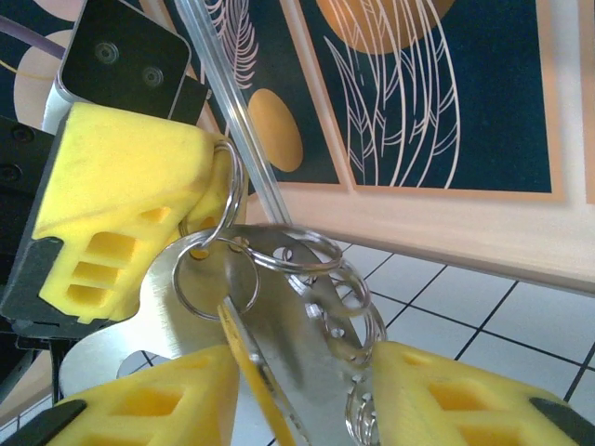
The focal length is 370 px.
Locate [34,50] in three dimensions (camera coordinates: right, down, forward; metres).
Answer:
(-0.432, -0.290, 0.598)

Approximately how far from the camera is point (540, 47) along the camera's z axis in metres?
0.350

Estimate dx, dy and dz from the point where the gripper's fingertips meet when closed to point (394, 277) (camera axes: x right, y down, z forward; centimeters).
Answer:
(14.8, 4.3, 47.2)

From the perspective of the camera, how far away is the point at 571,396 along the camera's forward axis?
0.322m

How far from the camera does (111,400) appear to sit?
0.211 feet

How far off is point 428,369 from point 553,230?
0.450 m

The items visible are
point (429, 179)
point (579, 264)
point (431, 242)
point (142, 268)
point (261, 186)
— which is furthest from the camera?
point (261, 186)

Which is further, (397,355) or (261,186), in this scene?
(261,186)

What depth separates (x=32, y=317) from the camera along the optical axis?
0.316 ft

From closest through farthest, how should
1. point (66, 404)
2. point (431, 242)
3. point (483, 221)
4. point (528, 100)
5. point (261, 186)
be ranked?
point (66, 404)
point (528, 100)
point (483, 221)
point (431, 242)
point (261, 186)

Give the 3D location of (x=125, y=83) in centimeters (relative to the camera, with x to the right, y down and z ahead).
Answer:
(-7.0, -5.8, 14.7)

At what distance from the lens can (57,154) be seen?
7.9 cm

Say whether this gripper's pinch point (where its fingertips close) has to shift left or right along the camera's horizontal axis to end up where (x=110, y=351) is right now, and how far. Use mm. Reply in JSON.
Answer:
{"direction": "left", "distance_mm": 48}

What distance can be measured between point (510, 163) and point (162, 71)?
412 mm

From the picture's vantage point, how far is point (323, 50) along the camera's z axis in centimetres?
55.2

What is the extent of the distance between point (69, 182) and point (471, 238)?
0.536m

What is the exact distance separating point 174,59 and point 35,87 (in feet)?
2.001

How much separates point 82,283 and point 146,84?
97mm

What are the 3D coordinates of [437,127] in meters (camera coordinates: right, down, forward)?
(0.183, -0.129, 0.476)

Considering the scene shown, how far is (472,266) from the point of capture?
534mm

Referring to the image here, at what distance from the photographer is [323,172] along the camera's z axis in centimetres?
70.7

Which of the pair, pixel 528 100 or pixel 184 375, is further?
pixel 528 100

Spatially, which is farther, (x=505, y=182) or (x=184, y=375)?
(x=505, y=182)

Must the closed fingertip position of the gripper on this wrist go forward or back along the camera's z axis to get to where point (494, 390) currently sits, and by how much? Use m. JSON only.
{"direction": "back", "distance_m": 0.028}

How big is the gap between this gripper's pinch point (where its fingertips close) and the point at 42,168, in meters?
0.108

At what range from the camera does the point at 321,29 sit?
53.6 cm

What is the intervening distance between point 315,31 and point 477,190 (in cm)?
32.8
